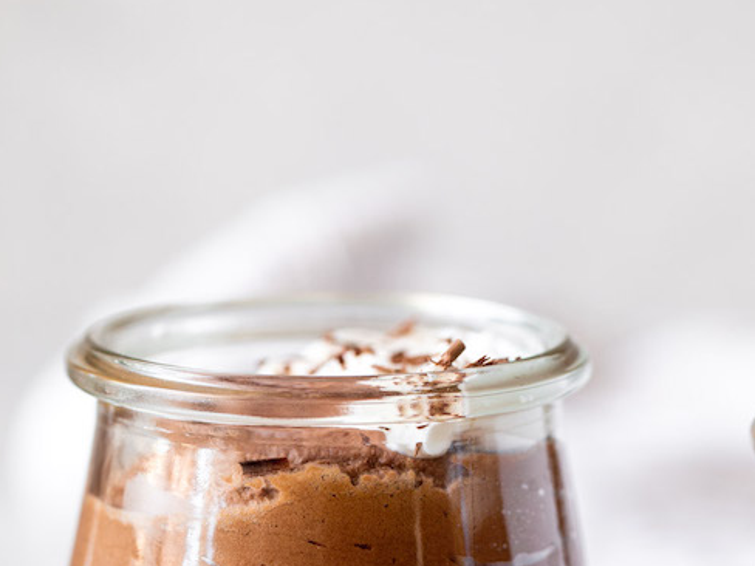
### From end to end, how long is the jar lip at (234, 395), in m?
It's 0.066 m long.

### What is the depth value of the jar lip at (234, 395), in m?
It's about 0.399 m away.

